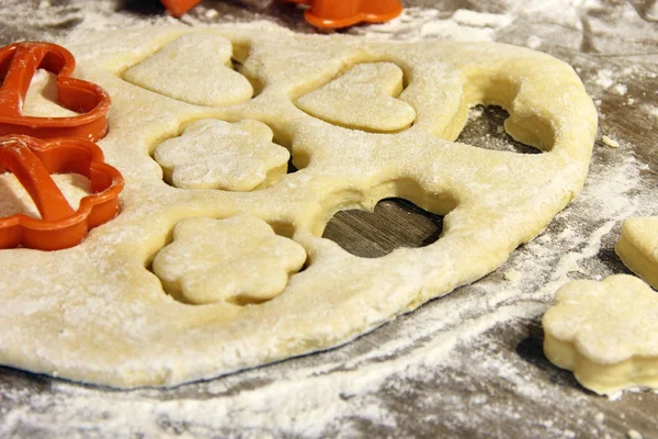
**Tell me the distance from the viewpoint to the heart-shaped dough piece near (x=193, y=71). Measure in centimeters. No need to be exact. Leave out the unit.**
51

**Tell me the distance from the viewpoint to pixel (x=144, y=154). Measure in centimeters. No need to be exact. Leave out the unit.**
46

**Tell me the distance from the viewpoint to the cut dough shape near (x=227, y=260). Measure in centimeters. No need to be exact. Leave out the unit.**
41

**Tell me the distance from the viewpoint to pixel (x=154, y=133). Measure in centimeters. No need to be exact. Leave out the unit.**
47

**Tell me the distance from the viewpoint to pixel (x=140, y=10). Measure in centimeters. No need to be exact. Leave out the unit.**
59

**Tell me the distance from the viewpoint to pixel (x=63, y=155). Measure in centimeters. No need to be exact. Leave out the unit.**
44

